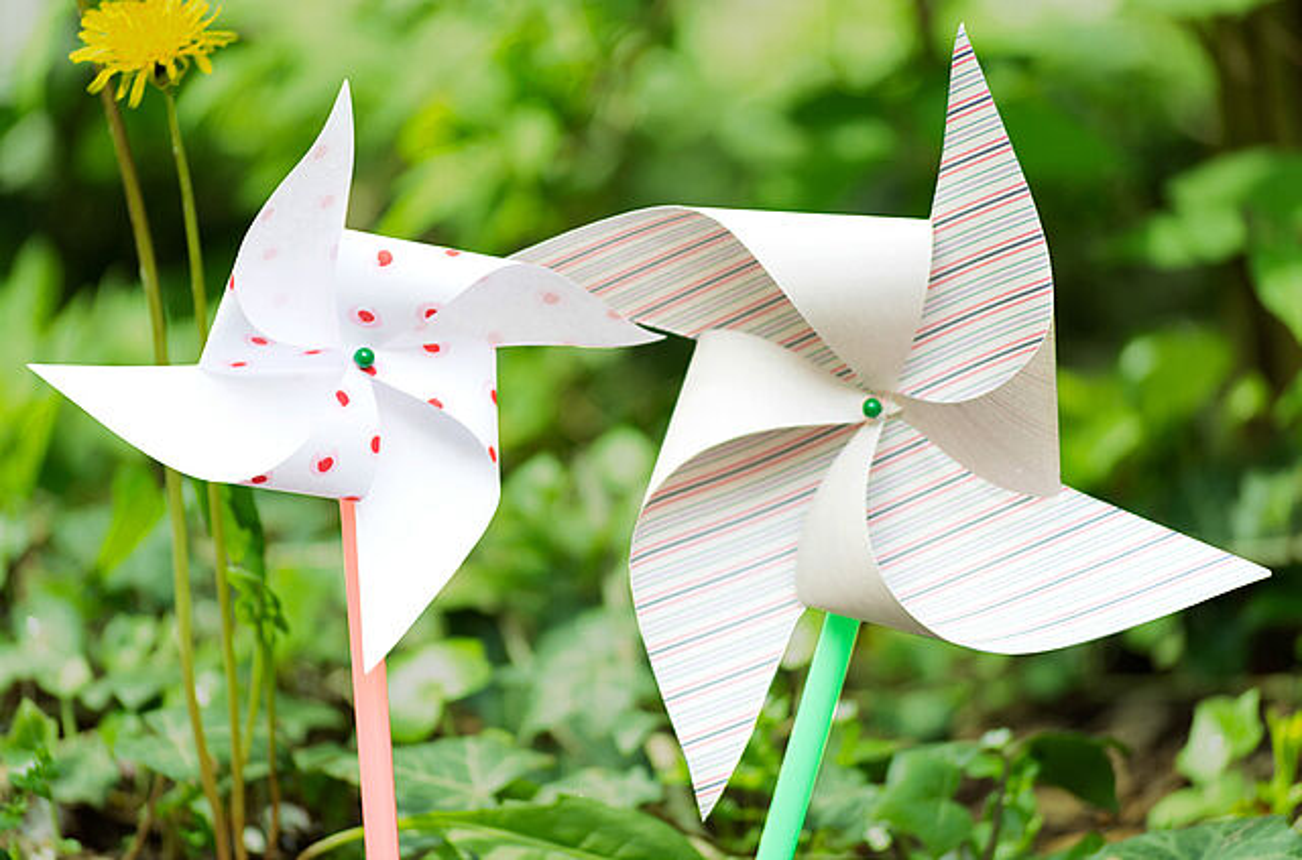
Let me know the length of the pinwheel blade near (731, 535). I need it in centimetres. A rough figure will do. Don't use digits.
Answer:
Ten centimetres.
Estimate the distance from the camera to the striped pinwheel near (867, 440). I need it in centimetres. A rough figure will do. Don't use digits.
Answer:
Thirty-eight centimetres.
